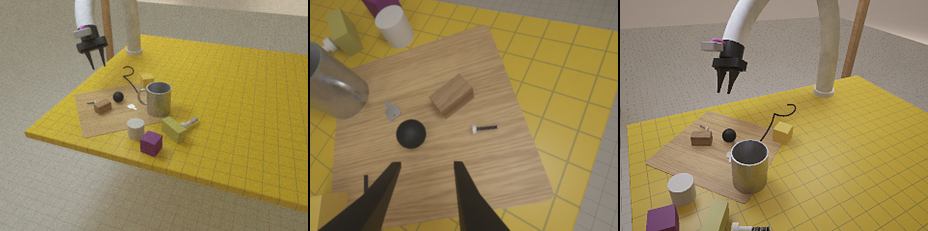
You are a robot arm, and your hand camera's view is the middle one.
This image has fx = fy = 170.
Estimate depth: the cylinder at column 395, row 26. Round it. The cylinder at column 395, row 26 sits about 28 centimeters away.
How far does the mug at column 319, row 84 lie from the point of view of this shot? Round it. That's 21 centimeters.
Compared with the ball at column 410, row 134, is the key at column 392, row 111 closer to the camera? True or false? False.
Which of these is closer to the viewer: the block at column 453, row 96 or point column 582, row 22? The nearer one is the block at column 453, row 96.
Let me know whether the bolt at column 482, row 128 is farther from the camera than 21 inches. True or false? False.
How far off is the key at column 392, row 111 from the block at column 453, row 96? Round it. About 11 centimeters.
